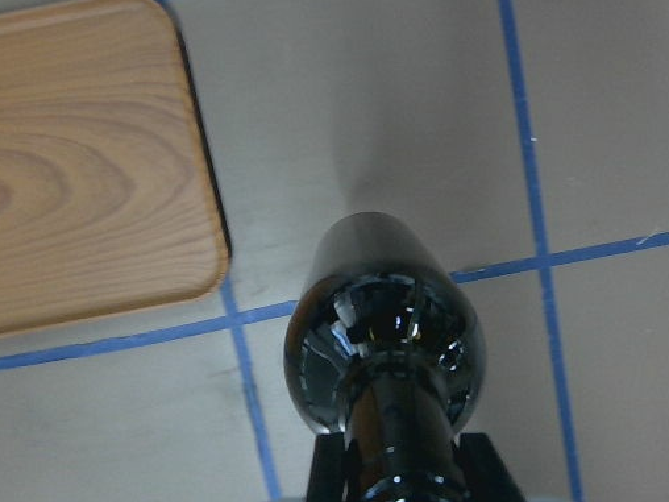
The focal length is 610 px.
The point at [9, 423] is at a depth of 0.486 meters.
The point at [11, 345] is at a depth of 0.475 meters.
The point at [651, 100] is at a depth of 0.440 meters.
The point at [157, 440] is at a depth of 0.487 meters.
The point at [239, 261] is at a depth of 0.463 meters.
